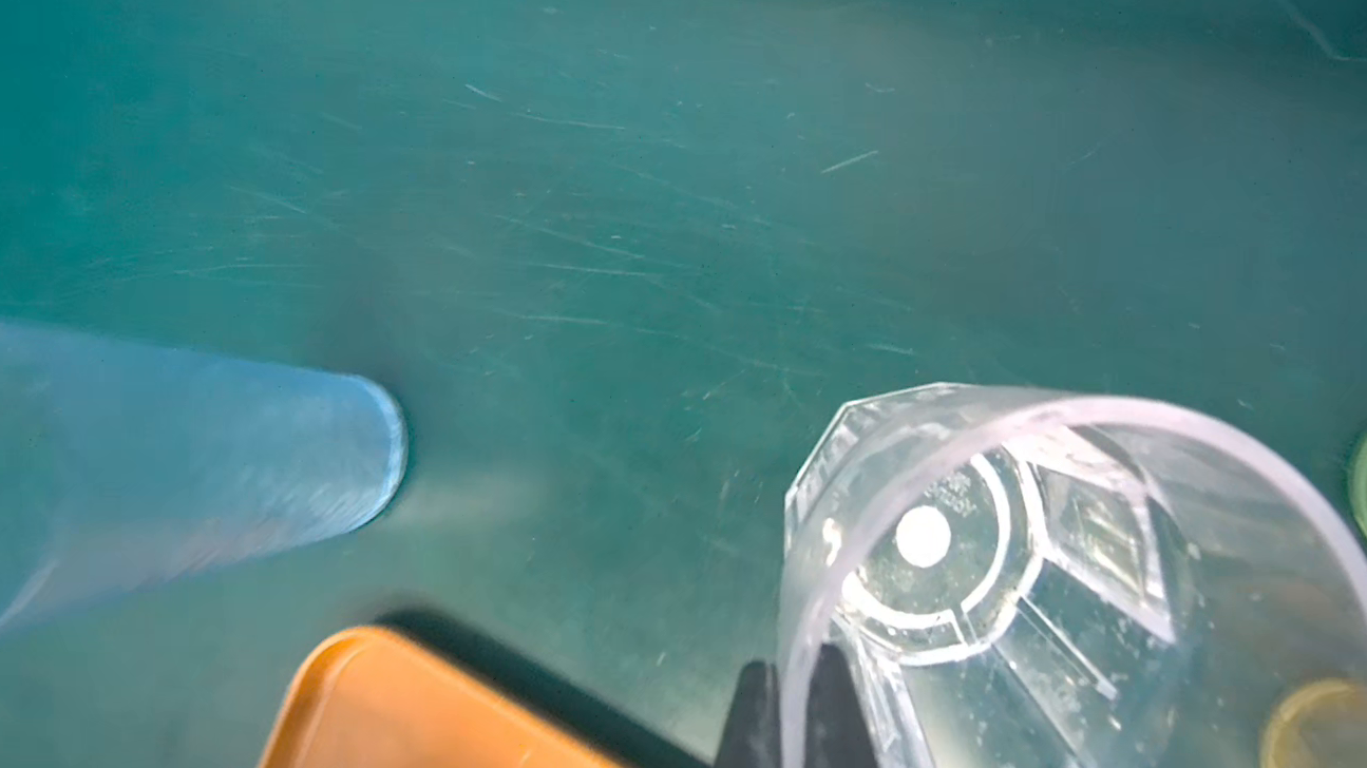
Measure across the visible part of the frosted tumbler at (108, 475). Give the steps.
Real size ≈ 7.3 cm
Opposite edges: (65, 331), (142, 586)
Size in the image = sqrt((142 - 65)^2 + (586 - 331)^2) = 266 px
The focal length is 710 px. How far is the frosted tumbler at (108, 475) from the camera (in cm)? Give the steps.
Depth = focal length * real size / size in the image = 710 * 7.3 / 266 = 19.5 cm
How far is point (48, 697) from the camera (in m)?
0.34
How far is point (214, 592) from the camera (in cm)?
32.7
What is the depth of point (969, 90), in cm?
29.6
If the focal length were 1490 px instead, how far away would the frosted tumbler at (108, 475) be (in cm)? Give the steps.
Depth = focal length * real size / size in the image = 1490 * 7.3 / 266 = 40.9 cm
